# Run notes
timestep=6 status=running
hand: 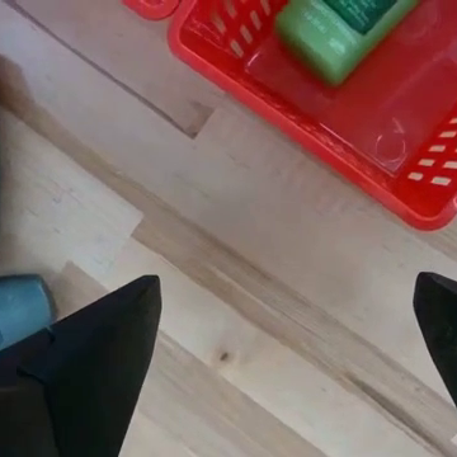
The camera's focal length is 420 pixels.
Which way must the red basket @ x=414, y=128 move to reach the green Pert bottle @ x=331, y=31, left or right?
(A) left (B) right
(A) left
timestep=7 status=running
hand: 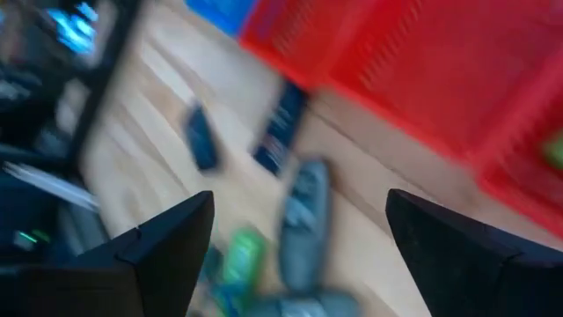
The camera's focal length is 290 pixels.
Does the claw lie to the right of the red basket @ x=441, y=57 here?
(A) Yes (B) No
(B) No
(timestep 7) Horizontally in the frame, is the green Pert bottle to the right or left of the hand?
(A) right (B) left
(B) left
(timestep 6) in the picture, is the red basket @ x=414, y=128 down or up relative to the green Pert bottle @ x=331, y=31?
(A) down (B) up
(A) down
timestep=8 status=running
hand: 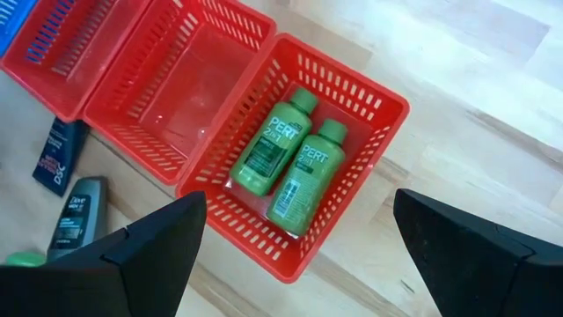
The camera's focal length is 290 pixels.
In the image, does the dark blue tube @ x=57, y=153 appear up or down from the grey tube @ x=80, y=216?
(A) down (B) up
(B) up
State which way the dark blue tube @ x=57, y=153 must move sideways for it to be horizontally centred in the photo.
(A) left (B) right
(B) right
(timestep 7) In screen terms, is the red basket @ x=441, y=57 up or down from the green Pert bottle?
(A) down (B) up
(B) up
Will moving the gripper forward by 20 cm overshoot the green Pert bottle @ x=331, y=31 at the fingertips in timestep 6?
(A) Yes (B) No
(A) Yes
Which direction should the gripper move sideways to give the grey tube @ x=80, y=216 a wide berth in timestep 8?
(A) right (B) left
(A) right
